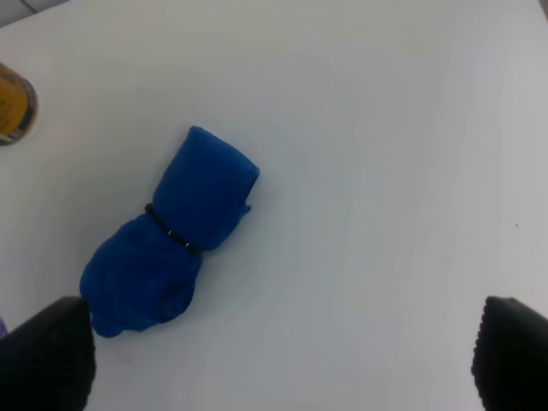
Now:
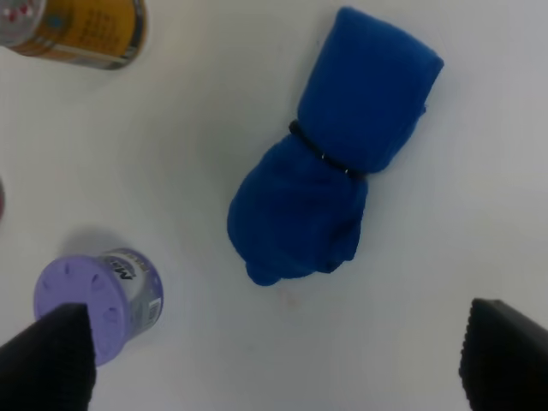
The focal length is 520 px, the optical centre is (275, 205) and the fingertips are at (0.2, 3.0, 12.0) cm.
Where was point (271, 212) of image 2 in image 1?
[120, 271]
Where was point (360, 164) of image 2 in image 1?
[197, 240]
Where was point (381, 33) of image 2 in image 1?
[217, 147]
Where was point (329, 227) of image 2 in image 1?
[167, 285]
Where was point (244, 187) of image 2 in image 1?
[100, 251]
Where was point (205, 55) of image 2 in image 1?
[84, 145]
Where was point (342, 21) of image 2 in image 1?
[190, 135]
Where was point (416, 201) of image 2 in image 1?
[240, 278]
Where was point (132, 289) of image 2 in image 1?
out of view
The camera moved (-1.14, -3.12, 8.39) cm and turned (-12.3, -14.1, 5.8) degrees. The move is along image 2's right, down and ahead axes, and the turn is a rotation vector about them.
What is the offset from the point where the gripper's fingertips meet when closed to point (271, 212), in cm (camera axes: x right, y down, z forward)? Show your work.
In image 1: (120, 271)
Lens distortion: small
Corrected for the turn = (120, 271) rotated by (12.3, 14.1, -5.8) degrees = (255, 166)
Disparity in y = 166 − 212 = -46 px
Pixels from centre = 166 − 205 = -39 px
Depth = (focal length × move down − pixels from centre × move ahead) ÷ disparity = (520 × (-3.12) − (-39) × 8.39) ÷ (-46) = (-1622.4 − (-327.21)) ÷ (-46) = -1295.19 ÷ (-46) = 28.2 cm
Right of the camera = (x − centre x) × depth ÷ focal length = (271 − 275) × 28.2 ÷ 520 = -0.2 cm
Down from the camera = (y − centre y) × depth ÷ focal length = (212 − 205) × 28.2 ÷ 520 = 0.4 cm
From the fingertips = (right, down, depth) − fingertips = (-0.2, 0.4, 28.2) − (0.2, 3.0, 12.0) = (-0.4, -2.6, 16.2) cm
Between the fingers? no
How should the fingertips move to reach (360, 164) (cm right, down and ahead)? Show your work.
In image 1: (197, 240)
Lens distortion: small
Corrected for the turn = (197, 240) rotated by (12.3, 14.1, -5.8) degrees = (324, 129)
Disparity in x = 324 − 360 = -36 px
Pixels from centre = 324 − 275 = 49 px
Depth = (focal length × move right − pixels from centre × move ahead) ÷ disparity = (520 × (-1.14) − 49 × 8.39) ÷ (-36) = (-592.8 − 411.11) ÷ (-36) = -1003.91 ÷ (-36) = 27.9 cm
Right of the camera = (x − centre x) × depth ÷ focal length = (360 − 275) × 27.9 ÷ 520 = 4.6 cm
Down from the camera = (y − centre y) × depth ÷ focal length = (164 − 205) × 27.9 ÷ 520 = -2.2 cm
From the fingertips = (right, down, depth) − fingertips = (4.6, -2.2, 27.9) − (0.2, 3.0, 12.0) = (4.4, -5.2, 15.9) cm
Between the fingers? no
